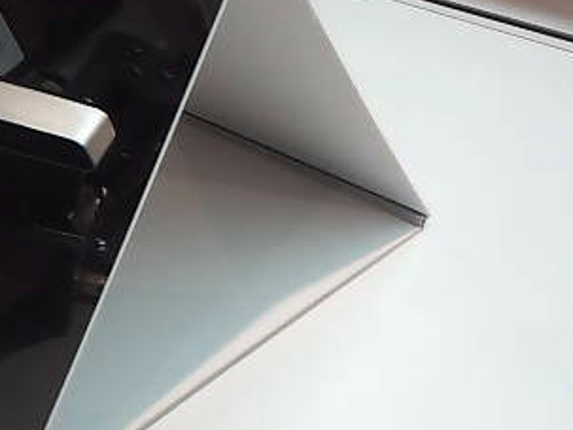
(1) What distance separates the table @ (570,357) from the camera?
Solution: ~14.1 inches
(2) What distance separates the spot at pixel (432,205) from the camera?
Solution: ~17.9 inches
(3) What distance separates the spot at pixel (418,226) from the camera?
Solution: ~17.2 inches
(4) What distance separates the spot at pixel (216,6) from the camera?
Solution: ~10.2 inches
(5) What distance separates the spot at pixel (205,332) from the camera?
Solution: ~14.1 inches
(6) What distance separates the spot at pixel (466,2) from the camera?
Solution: ~28.9 inches
